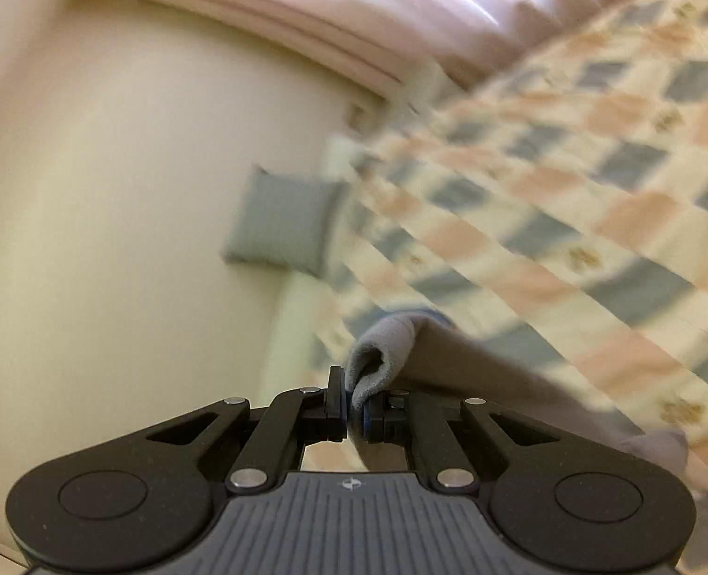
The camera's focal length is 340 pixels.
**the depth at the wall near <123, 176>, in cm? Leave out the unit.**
120

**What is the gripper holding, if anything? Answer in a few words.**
a piece of grey fabric

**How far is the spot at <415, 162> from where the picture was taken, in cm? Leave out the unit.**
109

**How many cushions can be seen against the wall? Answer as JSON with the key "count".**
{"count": 1}

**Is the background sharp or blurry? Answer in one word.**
Blurry

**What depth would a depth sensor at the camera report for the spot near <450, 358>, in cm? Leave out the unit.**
13

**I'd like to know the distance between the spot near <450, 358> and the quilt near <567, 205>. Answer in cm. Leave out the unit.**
69

